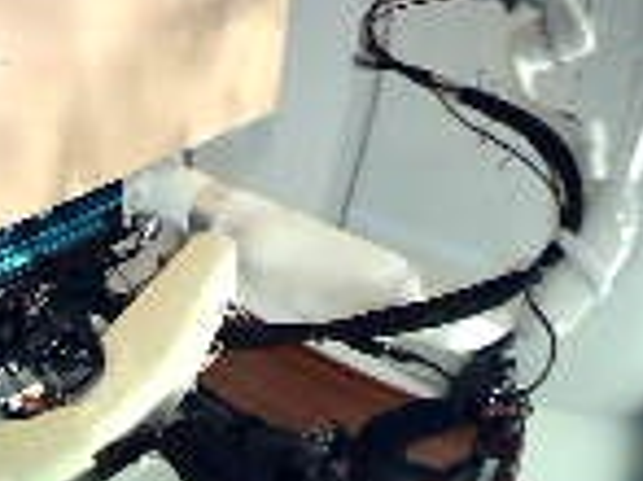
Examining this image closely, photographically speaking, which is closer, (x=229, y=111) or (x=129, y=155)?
(x=129, y=155)

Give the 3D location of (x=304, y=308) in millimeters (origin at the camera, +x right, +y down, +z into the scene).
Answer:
(-16, 71, 368)

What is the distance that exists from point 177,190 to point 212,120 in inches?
6.11

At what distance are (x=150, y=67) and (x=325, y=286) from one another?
1.096 ft

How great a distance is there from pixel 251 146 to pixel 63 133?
1.135 m

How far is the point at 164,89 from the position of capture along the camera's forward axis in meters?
0.381

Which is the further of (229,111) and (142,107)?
(229,111)

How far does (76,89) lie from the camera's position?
0.255m

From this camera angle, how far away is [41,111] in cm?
23.1

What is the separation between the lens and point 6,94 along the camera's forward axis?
0.612 feet

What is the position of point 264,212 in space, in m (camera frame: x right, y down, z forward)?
(-0.071, -0.035, 0.428)

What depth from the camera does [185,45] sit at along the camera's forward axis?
0.377m

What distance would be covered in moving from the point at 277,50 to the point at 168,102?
13.53 inches

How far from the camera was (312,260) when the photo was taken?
0.366 m

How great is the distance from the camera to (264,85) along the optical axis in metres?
0.647

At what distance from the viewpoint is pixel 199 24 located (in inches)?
14.87

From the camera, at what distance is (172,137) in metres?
0.449

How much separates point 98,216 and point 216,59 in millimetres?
318

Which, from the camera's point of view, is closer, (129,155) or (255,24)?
(129,155)

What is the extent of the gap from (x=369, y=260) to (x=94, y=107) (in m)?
0.347

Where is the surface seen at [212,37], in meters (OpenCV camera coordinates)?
(-0.154, -0.303, 0.419)
